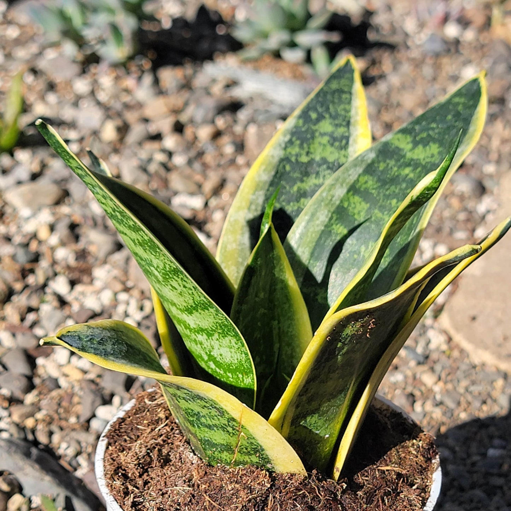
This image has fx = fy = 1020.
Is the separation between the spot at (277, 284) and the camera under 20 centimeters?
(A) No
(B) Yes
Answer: A
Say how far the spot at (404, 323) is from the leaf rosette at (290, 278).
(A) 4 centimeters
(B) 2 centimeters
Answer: A
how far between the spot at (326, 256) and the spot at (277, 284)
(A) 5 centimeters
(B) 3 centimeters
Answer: B
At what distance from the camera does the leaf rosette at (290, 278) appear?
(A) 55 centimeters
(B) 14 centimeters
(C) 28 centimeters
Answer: C
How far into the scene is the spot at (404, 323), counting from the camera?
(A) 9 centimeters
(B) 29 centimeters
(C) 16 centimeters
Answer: B
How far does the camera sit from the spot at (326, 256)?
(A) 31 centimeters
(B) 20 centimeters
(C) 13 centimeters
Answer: A
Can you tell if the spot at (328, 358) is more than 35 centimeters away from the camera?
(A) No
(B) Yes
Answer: A
